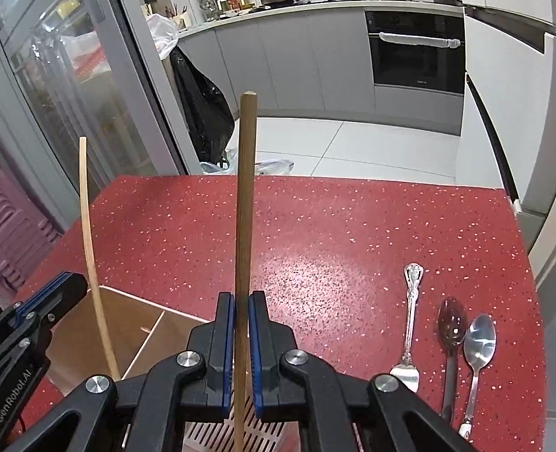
I'd like the distance from the camera to the spot at (129, 54).
[A] 23cm [B] 63cm [C] 38cm [D] 105cm
C
Of the spot at (471, 163) and the spot at (347, 50), is the latter farther from the camera?
[A] No [B] Yes
B
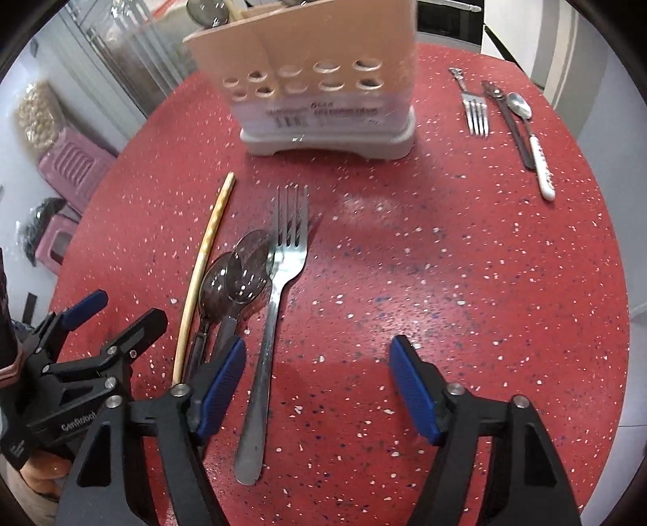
I'd like the distance from the camera to the spot at (210, 143).
[A] 11cm [B] 24cm
B
Of the spot at (415, 111) and the spot at (120, 390), is the latter farther from the camera?
[A] Yes [B] No
B
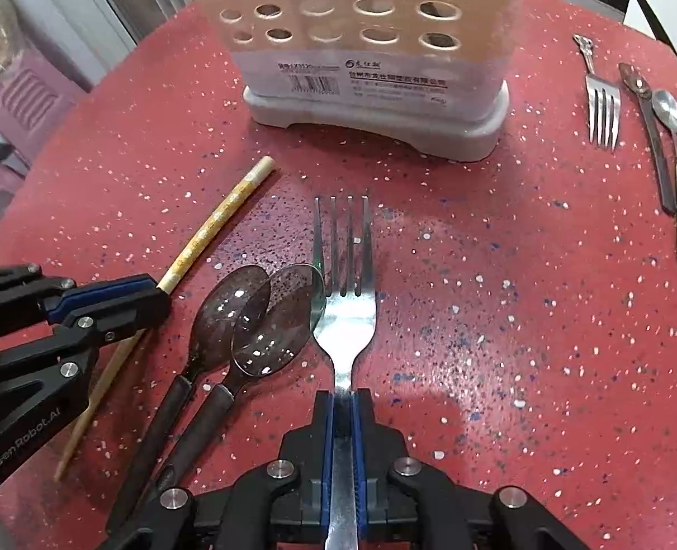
I'd like the distance from the camera to the spot at (124, 73).
[A] 15cm [B] 33cm
B
Of the spot at (257, 170) and the spot at (273, 488), is the latter farther from the camera?
[A] No [B] Yes
A
